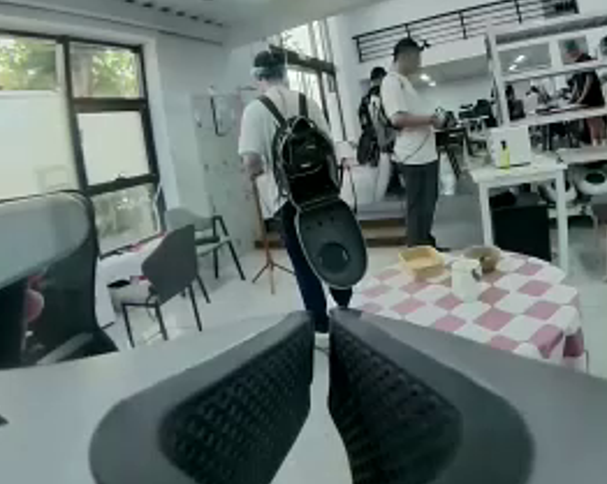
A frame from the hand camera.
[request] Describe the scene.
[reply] A bright indoor room with large windows has several people standing around, one with an open backpack hanging down behind them. A round table with a checkered cover is on the right, and chairs stand by the windows on the left. Two dark gripper fingers are in the foreground.
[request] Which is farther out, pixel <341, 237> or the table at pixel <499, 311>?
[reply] It would be pixel <341, 237>.
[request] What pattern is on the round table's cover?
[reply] It has a pink and white checkered pattern.
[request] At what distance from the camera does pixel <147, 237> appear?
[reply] About 3.75 metres from the camera.
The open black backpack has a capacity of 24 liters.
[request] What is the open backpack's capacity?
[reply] 24 liters
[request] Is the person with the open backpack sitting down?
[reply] No, they are standing.
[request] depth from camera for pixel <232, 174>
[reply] Close to 3.90 metres.
